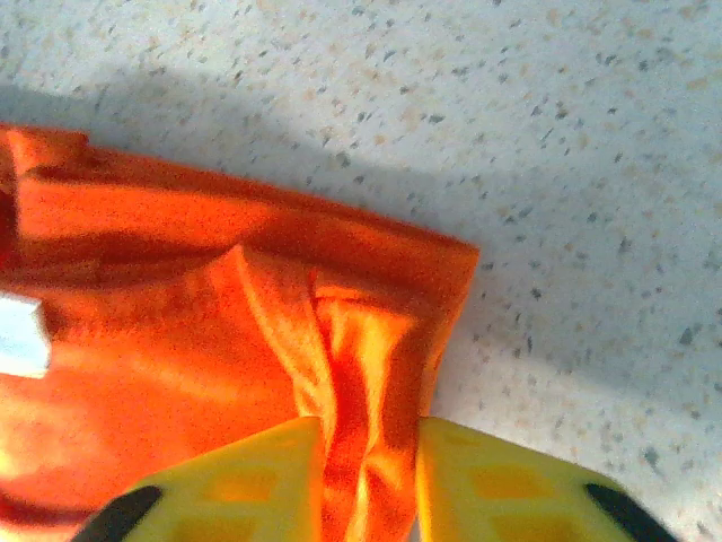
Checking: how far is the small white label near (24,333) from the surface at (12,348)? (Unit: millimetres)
5 mm or so.
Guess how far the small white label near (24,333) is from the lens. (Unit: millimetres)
The depth is 97 mm.
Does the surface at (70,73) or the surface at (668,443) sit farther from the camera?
It's the surface at (70,73).
